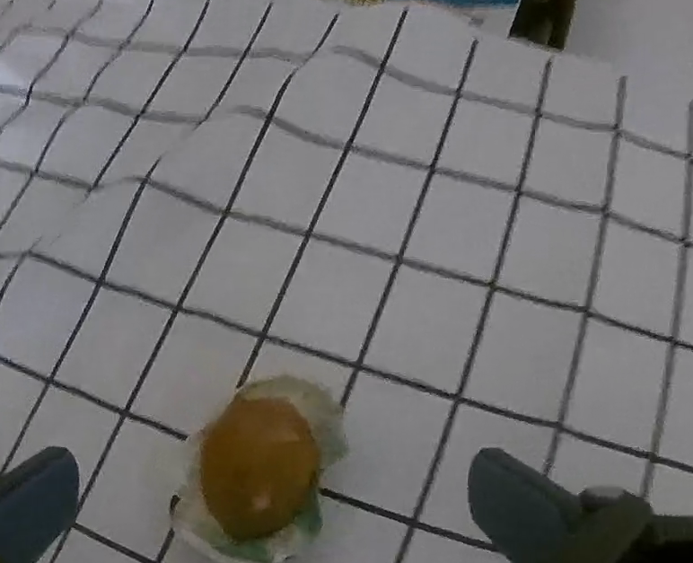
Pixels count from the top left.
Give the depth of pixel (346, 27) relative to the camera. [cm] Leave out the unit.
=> 32.1
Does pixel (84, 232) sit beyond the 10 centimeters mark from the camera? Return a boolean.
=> true
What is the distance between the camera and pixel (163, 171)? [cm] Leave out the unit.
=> 28.4
